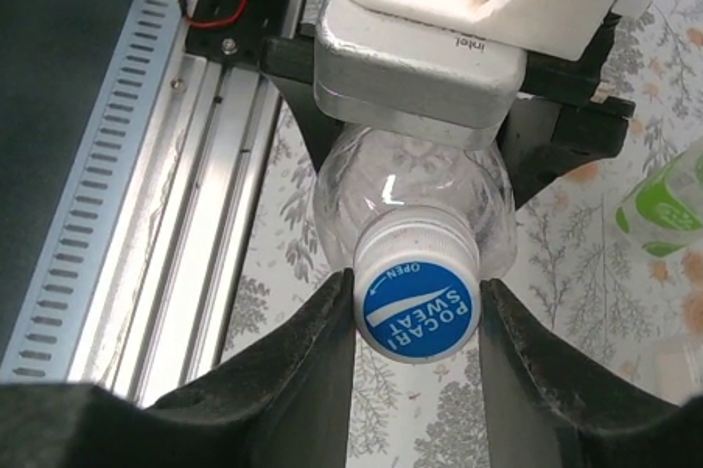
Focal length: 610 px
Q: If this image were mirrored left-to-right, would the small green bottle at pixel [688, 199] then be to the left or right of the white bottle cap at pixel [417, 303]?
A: left
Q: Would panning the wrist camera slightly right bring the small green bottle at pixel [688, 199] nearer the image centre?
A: yes
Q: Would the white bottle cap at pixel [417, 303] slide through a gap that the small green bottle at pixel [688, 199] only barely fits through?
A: yes
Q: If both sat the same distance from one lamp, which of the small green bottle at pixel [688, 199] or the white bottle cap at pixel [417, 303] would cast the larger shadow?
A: the small green bottle
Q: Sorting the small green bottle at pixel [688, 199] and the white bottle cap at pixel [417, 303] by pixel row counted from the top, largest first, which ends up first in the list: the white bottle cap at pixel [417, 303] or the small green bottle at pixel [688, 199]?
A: the white bottle cap
